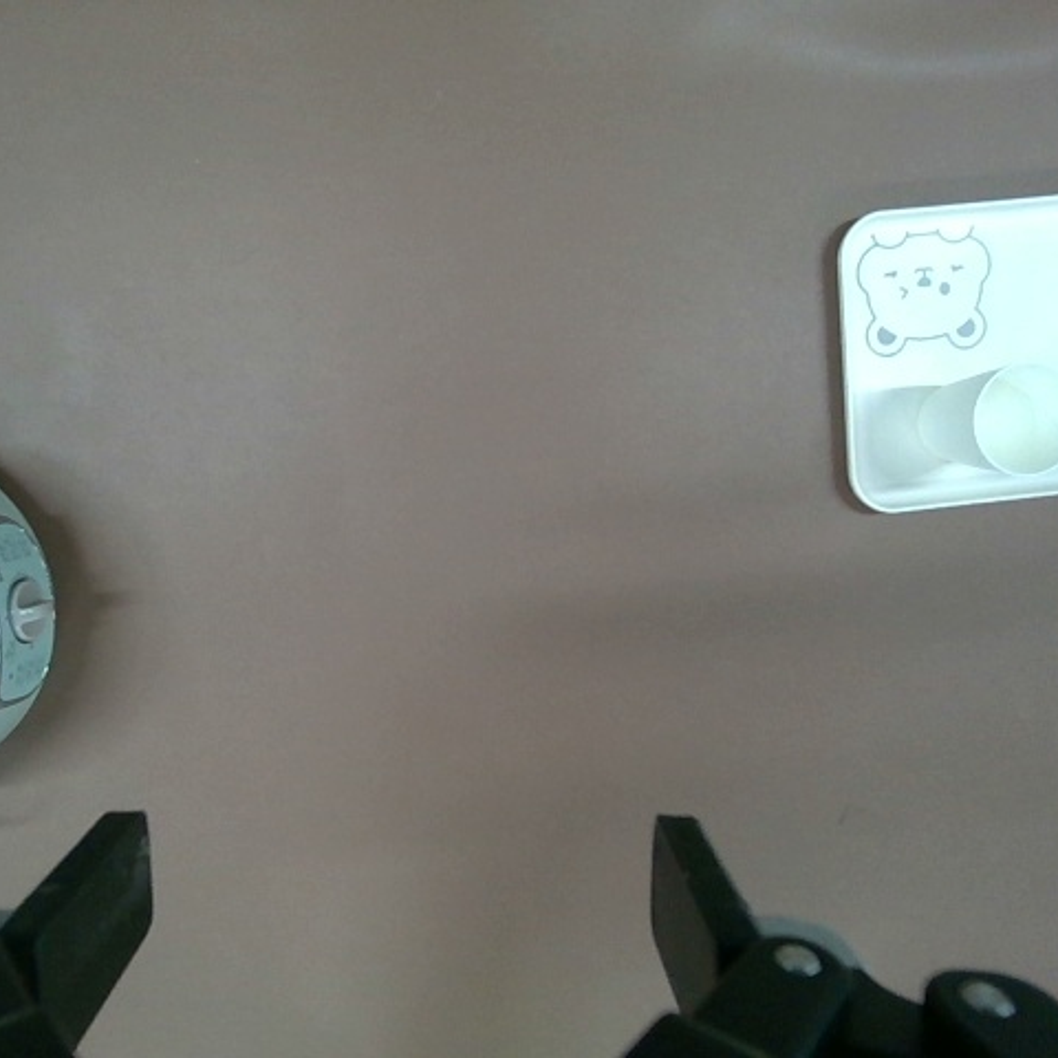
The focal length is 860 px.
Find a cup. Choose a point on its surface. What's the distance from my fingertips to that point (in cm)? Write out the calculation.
Where the fingertips would meet: at (400, 861), depth ≈ 16.4 cm
Cup: at (1008, 419), depth ≈ 56.4 cm
Forward = object depth − fingertip depth = 56.4 − 16.4 = 40.0 cm
Right of the fingertips ≈ 37.9 cm
Down from the fingertips ≈ -14.1 cm
Distance = √(forward² + right² + down²) = √(40.0² + 37.9² + (-14.1)²) = 56.9 cm
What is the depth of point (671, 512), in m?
0.64
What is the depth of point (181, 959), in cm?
65.9
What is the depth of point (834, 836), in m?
0.68
